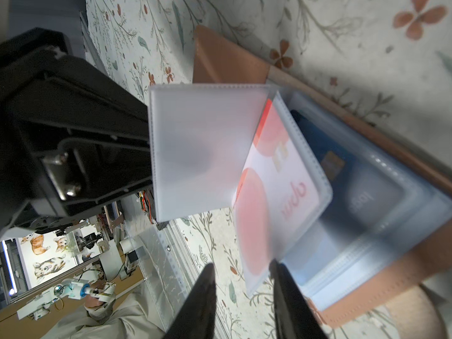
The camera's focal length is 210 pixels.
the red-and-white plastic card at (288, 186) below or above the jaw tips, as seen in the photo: above
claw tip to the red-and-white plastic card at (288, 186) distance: 0.044 m
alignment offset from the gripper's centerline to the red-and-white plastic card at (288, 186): right 0.015 m, then up 0.041 m
